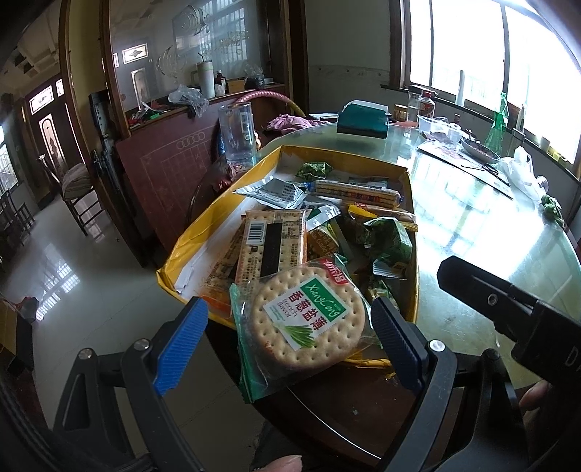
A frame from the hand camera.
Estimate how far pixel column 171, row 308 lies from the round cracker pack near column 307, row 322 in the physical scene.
About 1.128 m.
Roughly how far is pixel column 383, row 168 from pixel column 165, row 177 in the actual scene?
I get 1.110 m.
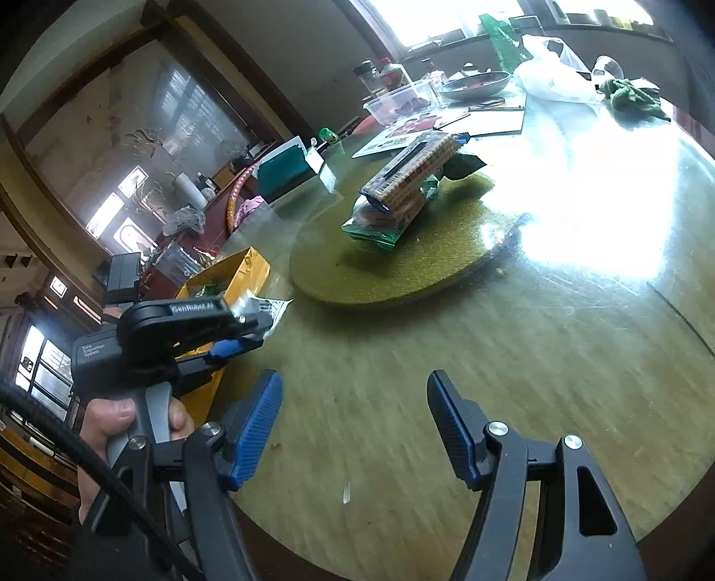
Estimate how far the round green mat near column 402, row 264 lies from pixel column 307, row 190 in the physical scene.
About 0.382 m.
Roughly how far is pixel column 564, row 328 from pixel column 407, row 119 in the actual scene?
I get 0.533 m.
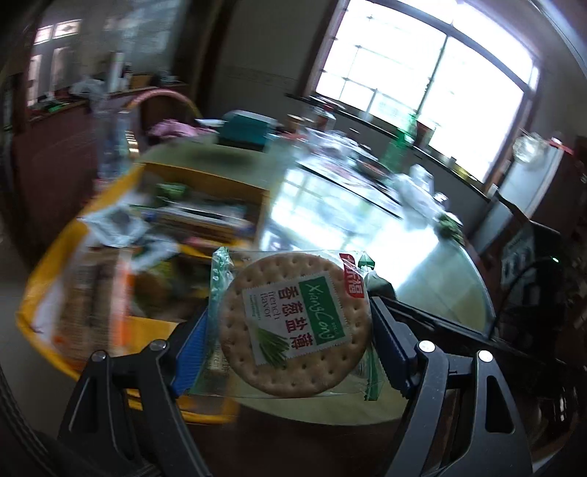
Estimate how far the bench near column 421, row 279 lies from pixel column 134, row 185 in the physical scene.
About 0.564 m.
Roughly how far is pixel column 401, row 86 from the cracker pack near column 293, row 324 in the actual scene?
I get 1.890 m.
